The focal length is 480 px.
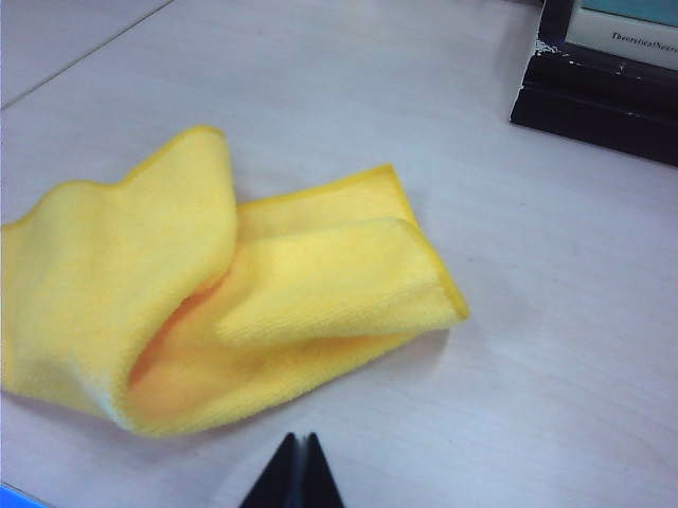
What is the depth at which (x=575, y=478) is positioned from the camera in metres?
0.190

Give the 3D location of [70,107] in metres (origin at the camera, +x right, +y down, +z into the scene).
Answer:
(-0.187, -0.099, 0.329)

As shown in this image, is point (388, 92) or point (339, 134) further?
point (388, 92)

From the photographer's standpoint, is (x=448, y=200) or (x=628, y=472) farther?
(x=448, y=200)

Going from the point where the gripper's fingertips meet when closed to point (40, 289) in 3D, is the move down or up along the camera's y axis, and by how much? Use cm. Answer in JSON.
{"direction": "up", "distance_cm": 2.2}

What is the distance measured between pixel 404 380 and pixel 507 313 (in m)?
0.067

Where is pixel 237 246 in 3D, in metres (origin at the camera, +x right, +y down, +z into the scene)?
(-0.052, -0.003, 0.235)

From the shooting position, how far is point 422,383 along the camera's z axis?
21.2 centimetres

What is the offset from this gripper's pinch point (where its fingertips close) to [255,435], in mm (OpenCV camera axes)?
(-27, 36, 97)

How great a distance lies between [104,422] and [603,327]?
0.229 m

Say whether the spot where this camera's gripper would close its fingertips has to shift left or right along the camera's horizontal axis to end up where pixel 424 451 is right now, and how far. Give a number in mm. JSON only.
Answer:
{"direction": "right", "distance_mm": 41}

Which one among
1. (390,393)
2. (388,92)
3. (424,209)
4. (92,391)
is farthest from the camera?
(388,92)

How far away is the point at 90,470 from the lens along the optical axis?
0.180 metres

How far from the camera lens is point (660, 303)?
25.1cm

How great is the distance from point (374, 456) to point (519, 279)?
12.3cm

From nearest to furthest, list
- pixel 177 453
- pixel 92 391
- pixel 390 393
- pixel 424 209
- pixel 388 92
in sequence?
pixel 92 391 → pixel 177 453 → pixel 390 393 → pixel 424 209 → pixel 388 92

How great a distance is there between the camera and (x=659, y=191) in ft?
1.021

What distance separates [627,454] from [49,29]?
0.494 metres

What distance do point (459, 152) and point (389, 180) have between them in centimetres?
7.8

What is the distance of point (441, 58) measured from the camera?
40.9 cm

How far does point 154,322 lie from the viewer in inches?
6.87

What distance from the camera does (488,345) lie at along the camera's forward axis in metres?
0.227

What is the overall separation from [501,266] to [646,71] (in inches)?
7.00

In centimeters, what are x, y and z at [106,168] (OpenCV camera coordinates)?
(-14.3, -5.0, 29.1)

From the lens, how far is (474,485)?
0.186 metres

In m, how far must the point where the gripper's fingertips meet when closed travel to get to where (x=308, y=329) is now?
0.095

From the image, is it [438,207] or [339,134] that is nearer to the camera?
[438,207]
